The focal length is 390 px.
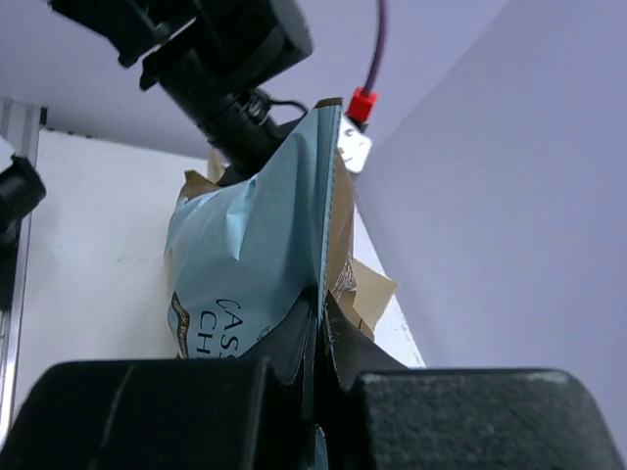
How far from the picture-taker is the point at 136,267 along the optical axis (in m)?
0.603

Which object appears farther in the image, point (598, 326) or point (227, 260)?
point (598, 326)

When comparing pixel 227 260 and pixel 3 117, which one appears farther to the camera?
pixel 3 117

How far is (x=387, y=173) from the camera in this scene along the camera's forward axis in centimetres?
101.3

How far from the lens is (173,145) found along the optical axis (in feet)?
2.731

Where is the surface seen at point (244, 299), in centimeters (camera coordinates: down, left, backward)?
(2.5, 3.3, -16.3)

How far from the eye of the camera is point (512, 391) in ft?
0.108

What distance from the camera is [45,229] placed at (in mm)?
562

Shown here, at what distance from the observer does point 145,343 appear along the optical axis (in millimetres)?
545

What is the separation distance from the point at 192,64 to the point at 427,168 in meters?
0.720

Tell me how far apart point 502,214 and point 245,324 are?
70.9 centimetres

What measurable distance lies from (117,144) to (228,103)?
1.778 feet

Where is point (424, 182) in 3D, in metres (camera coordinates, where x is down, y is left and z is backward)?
(-0.138, -0.244, -0.911)

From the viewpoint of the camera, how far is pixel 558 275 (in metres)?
0.664

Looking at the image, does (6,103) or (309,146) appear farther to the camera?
(6,103)

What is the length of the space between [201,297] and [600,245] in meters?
0.671

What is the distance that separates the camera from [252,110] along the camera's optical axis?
1.035 feet
